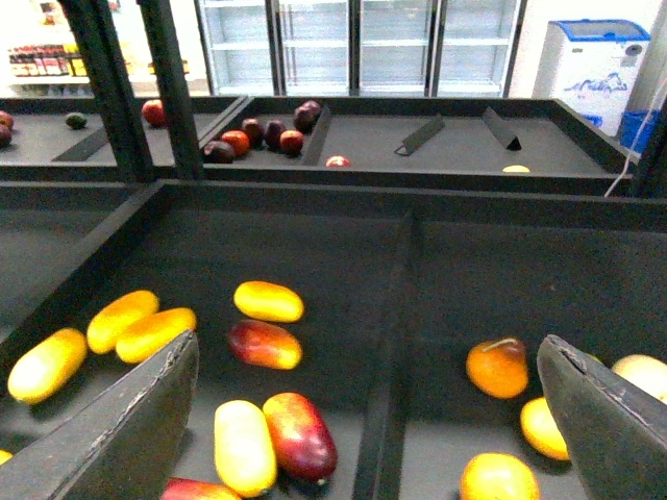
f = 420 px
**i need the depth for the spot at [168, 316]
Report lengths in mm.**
635 mm

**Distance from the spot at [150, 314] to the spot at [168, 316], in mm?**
51 mm

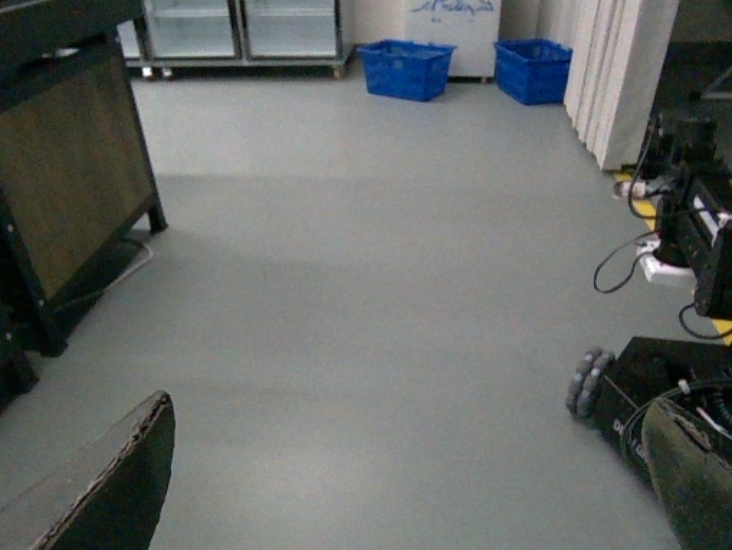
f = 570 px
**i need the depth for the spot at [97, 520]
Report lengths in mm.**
74 mm

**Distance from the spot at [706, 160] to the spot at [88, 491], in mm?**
1009 mm

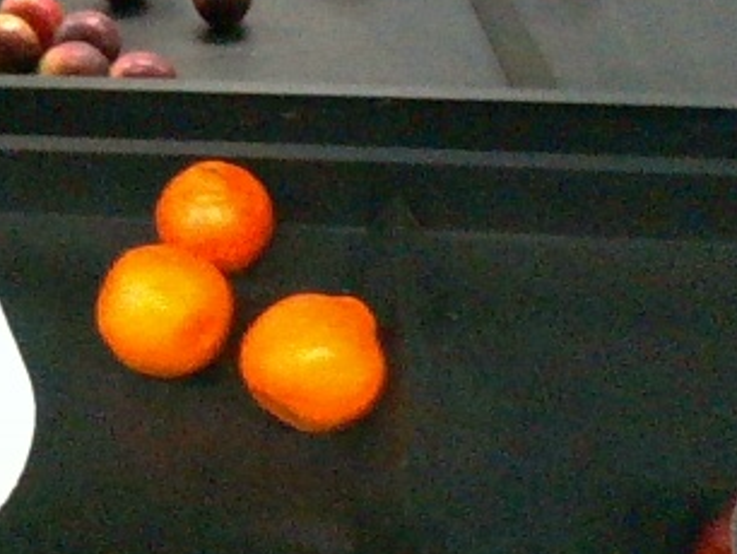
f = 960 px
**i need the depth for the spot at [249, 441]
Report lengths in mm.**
637 mm

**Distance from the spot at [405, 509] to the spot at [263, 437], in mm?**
117 mm

